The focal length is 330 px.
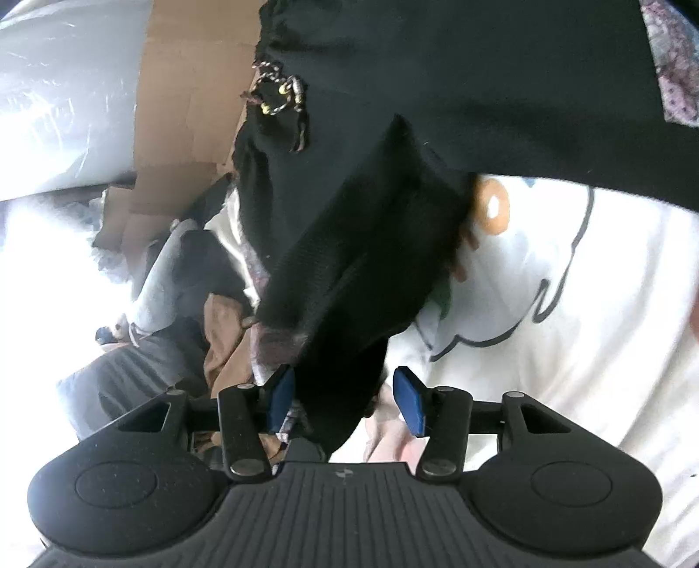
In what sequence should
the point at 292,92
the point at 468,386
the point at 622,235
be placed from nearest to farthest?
1. the point at 622,235
2. the point at 468,386
3. the point at 292,92

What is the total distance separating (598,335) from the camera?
0.395 ft

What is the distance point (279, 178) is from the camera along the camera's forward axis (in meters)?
0.347

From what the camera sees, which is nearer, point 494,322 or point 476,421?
point 476,421

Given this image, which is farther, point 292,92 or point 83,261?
point 83,261

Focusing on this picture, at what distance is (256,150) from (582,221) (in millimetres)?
387

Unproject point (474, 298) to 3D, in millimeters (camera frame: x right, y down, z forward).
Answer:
(75, 1, 183)

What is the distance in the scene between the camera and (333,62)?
0.777 ft

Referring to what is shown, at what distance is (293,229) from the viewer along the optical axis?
343 mm

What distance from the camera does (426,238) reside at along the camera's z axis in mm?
170

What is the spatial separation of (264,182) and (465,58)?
1.008 ft

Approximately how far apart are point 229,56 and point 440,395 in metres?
0.617

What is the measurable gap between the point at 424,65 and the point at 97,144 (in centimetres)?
67.0

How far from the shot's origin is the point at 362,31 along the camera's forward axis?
0.206 m

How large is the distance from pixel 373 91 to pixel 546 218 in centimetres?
16.2

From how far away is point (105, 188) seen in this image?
55.3 centimetres

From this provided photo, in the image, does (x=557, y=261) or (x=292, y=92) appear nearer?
(x=557, y=261)

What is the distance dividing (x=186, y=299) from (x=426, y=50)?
1.773 feet

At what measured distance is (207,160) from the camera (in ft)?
2.066

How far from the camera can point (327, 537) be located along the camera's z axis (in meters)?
0.040

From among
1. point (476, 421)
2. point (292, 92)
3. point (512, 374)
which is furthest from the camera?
point (292, 92)

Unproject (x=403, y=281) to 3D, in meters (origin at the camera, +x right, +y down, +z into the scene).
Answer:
(0.029, -0.008, 0.170)

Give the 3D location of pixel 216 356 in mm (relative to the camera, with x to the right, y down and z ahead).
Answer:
(-226, 102, 519)
